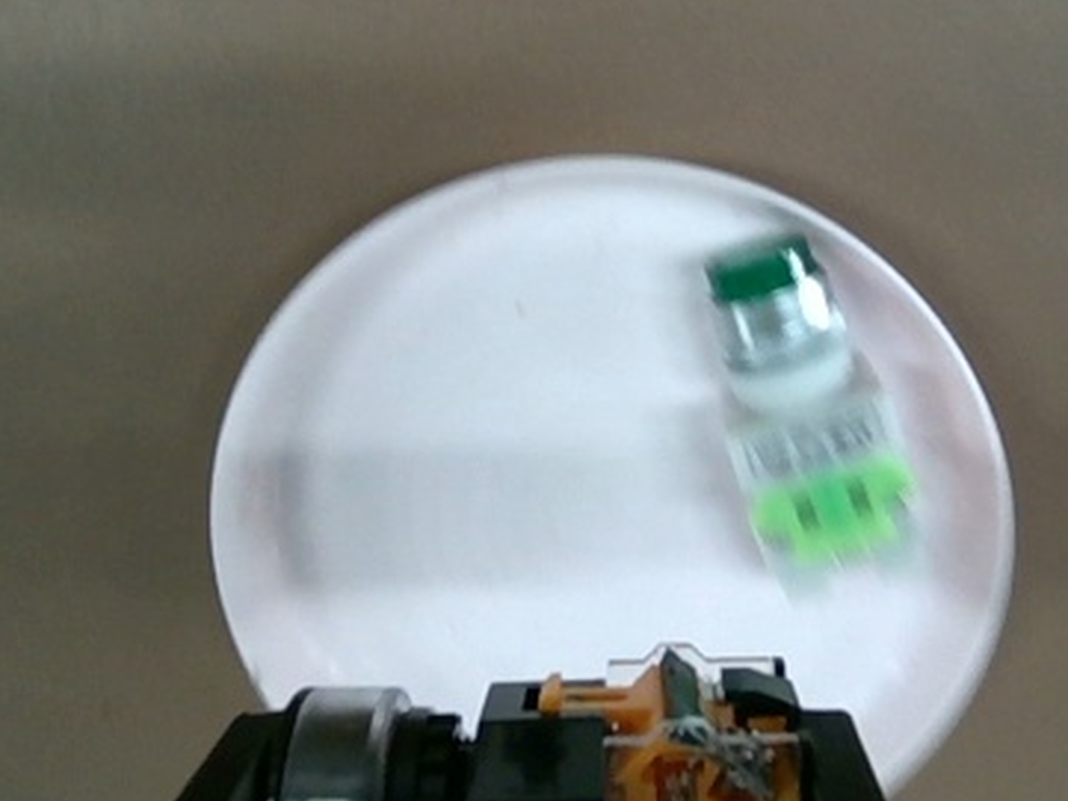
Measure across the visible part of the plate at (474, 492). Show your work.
Actual span: about 17.8 cm
Edge pixels: (232, 401), (1009, 505)
Apparent span = sqrt((1009 - 232)^2 + (505 - 401)^2) = 784 px
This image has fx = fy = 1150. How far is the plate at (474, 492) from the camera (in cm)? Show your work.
Depth = focal length * actual span / apparent span = 1150 * 17.8 / 784 = 26.1 cm
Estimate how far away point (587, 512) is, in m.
0.278
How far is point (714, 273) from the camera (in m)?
0.244
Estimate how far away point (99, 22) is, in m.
0.251
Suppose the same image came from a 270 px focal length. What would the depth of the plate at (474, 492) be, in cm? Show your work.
Depth = focal length * actual span / apparent span = 270 * 17.8 / 784 = 6.1 cm
